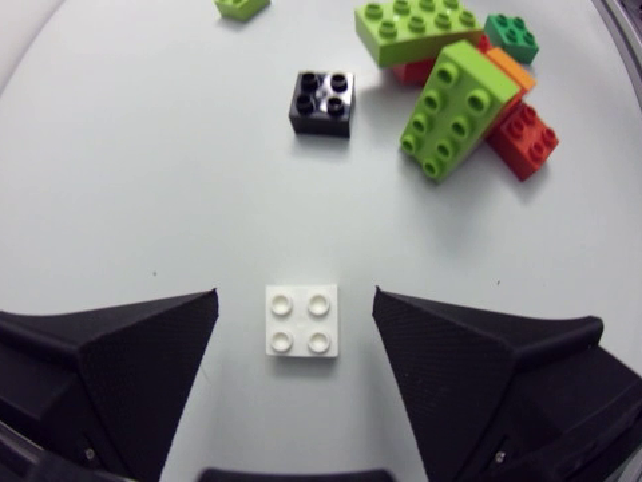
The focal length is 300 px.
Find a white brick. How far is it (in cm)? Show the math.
Location: (301, 319)
Edge pixels: (266, 321), (339, 321)
Size in pixels = 339 - 266 = 73 px
Physical size ≈ 3.1 cm
Distance = focal length * physical size / size in pixels = 300 * 3.1 / 73 = 12.7 cm
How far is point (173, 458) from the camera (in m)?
0.133
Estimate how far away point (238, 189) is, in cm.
16.5
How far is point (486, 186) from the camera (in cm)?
13.8
